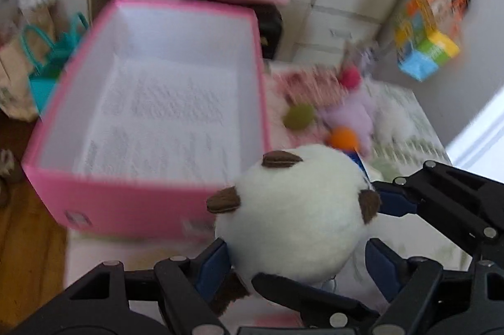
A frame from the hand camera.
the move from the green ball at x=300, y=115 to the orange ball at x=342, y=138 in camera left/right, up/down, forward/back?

right: 0.055 metres, down: 0.030 metres and back: 0.001 metres

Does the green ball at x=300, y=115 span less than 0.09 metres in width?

yes

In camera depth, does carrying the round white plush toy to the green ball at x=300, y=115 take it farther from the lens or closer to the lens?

farther

